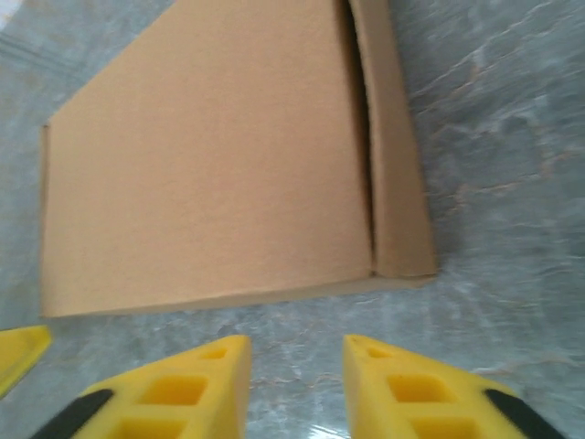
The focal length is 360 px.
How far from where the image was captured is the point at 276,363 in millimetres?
196

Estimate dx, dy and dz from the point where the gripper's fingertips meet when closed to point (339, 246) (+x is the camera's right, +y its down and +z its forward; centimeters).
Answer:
(1.4, -2.5, 2.6)

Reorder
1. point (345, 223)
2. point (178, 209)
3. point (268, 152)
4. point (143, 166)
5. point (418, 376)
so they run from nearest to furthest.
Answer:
point (418, 376) < point (345, 223) < point (268, 152) < point (178, 209) < point (143, 166)

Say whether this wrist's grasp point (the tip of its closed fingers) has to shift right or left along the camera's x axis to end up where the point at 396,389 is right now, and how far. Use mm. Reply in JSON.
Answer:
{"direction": "right", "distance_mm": 20}

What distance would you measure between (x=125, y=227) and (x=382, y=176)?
15.2 cm

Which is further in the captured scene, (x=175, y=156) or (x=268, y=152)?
(x=175, y=156)

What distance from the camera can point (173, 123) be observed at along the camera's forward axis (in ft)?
0.603

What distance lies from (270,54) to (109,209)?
13.7 centimetres

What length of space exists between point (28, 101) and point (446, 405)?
628 millimetres

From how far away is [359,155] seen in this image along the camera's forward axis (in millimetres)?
120

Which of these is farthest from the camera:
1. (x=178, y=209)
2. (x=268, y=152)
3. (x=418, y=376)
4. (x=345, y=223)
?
(x=178, y=209)

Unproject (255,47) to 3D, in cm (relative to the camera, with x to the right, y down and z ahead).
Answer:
(-1.8, -7.4, 15.5)

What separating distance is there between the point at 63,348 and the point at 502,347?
39.5 centimetres

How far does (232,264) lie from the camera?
0.485 feet

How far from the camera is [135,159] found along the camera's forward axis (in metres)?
0.202

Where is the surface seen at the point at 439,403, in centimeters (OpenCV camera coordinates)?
(2.4, 3.2, 6.0)

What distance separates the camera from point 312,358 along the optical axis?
0.598ft

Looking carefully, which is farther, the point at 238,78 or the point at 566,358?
the point at 238,78

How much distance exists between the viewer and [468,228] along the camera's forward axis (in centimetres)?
14.4

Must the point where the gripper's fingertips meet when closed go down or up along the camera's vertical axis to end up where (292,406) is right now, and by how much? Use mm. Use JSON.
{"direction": "down", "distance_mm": 65}

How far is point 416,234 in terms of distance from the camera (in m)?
0.134

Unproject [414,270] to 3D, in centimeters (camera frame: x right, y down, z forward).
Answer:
(4.2, 1.9, 12.7)

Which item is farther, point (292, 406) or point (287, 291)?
point (292, 406)

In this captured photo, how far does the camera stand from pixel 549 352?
0.124 metres

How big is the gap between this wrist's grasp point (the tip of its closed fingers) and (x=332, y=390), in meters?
0.096

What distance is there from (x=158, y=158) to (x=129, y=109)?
0.050 meters

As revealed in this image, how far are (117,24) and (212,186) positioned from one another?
0.298 metres
